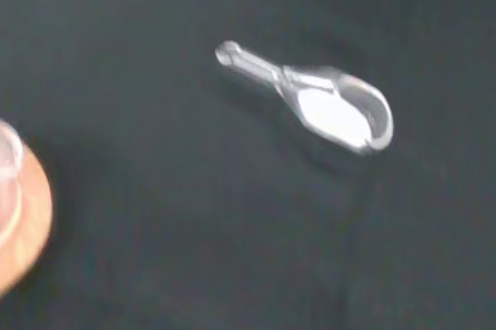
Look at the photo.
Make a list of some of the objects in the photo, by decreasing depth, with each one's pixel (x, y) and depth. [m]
1. white powder: [330, 114]; 0.507 m
2. clear glass scoop: [333, 105]; 0.507 m

